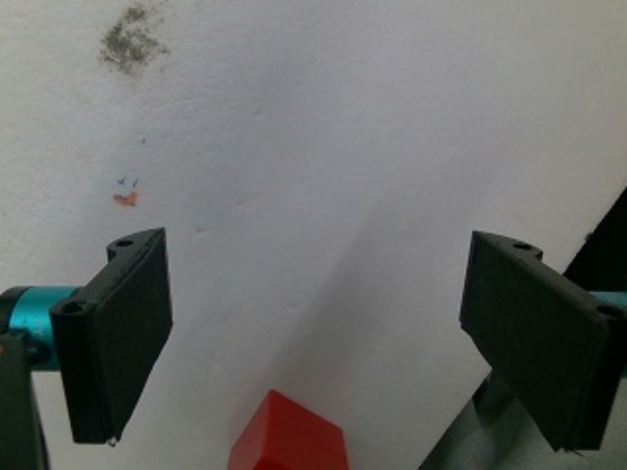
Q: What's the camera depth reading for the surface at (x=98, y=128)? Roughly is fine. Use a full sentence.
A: Judging by eye, the surface at (x=98, y=128) is 0.14 m from the camera.
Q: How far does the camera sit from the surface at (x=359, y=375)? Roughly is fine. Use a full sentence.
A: The camera sees the surface at (x=359, y=375) at a depth of 0.16 m.
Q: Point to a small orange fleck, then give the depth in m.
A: (x=126, y=198), 0.15 m
